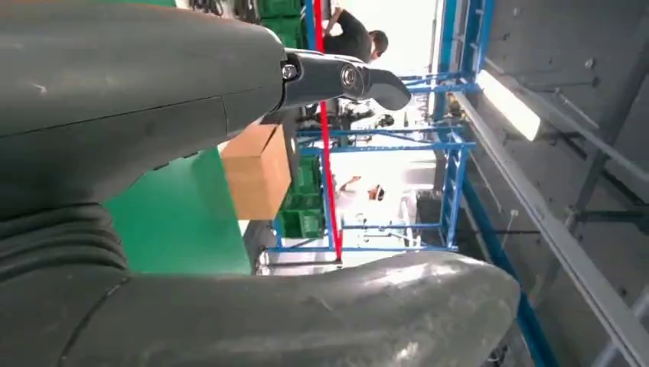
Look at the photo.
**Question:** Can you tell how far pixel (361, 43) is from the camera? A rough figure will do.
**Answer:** 279 centimeters

